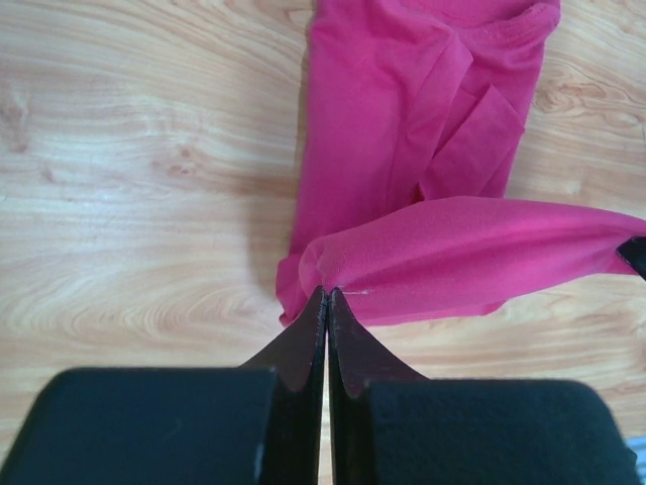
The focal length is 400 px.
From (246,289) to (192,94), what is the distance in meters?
0.134

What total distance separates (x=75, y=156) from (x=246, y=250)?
0.384 ft

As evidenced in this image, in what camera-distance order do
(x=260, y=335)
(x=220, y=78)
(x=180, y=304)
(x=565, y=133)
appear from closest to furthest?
(x=220, y=78) < (x=180, y=304) < (x=260, y=335) < (x=565, y=133)

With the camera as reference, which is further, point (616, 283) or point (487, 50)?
point (616, 283)

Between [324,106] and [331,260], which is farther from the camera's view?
[324,106]

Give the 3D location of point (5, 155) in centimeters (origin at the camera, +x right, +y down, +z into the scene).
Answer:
(-18.2, -5.1, 21.8)

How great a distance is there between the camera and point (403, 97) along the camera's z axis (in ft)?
0.878

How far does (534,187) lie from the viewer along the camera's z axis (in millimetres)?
344

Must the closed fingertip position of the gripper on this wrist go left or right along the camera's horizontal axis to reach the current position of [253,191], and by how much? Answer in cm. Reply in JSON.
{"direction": "left", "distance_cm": 5.0}

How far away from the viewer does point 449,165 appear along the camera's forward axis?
0.956 feet

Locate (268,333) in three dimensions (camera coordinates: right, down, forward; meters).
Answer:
(-0.046, 0.067, 0.297)

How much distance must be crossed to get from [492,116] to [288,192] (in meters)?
0.161

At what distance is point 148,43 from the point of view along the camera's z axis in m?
0.227

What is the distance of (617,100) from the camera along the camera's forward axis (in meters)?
0.350

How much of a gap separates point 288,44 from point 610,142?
1.010 feet

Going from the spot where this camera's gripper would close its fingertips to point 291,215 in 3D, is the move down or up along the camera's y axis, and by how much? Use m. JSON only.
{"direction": "up", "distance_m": 0.041}

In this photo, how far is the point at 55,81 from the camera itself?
217 mm

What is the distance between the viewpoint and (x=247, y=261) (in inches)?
10.94

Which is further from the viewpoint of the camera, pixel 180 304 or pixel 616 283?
pixel 616 283

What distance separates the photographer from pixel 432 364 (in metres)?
0.355

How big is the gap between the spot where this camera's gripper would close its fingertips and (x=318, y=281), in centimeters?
1.1

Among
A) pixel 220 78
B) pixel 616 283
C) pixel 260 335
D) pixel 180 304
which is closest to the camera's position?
pixel 220 78

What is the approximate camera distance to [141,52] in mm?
227

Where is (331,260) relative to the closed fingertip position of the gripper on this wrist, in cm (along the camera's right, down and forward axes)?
(0.2, -1.5, 0.6)

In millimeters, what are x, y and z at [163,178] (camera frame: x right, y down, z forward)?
(-105, -42, 247)

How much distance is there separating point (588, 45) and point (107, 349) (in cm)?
44.1

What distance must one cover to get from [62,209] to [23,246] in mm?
31
